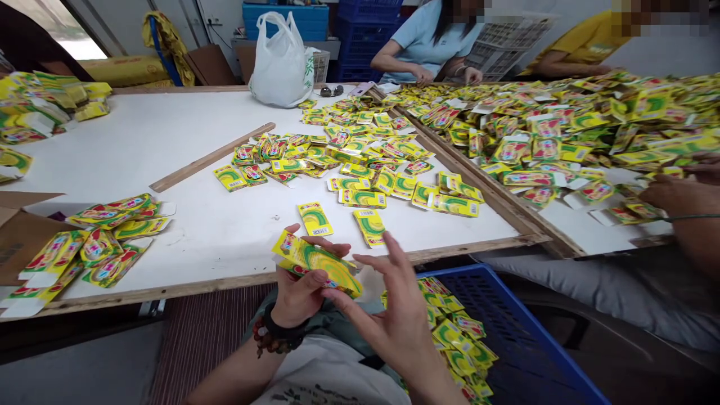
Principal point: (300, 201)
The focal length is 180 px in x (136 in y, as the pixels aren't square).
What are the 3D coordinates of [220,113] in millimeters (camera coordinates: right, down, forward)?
(-354, -522, 782)

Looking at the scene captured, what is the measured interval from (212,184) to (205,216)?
0.414 feet

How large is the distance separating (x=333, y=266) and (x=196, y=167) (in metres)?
0.524

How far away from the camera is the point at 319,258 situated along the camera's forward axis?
0.193 metres

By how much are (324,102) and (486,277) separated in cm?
115.9

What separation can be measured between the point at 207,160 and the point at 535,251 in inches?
42.18

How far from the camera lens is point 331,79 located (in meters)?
2.172

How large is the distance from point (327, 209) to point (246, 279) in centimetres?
26.5

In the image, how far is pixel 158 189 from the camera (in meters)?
0.472

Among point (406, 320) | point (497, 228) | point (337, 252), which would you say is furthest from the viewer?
point (497, 228)

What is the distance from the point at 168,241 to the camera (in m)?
0.388

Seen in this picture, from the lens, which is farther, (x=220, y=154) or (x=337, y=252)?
(x=220, y=154)

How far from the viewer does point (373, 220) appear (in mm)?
412

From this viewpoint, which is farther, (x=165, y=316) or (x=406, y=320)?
(x=165, y=316)

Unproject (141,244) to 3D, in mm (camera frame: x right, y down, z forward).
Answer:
(-329, 116, 365)

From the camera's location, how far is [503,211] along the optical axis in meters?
0.464

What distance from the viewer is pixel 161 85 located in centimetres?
139.4

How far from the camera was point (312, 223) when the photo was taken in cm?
40.0

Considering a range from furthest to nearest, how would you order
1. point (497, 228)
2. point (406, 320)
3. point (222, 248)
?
point (497, 228) > point (222, 248) > point (406, 320)

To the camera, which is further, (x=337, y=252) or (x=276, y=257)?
(x=337, y=252)

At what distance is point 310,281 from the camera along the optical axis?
0.170m

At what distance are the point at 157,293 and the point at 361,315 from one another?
33.6cm

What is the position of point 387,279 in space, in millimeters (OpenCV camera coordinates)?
(82, 96, 164)
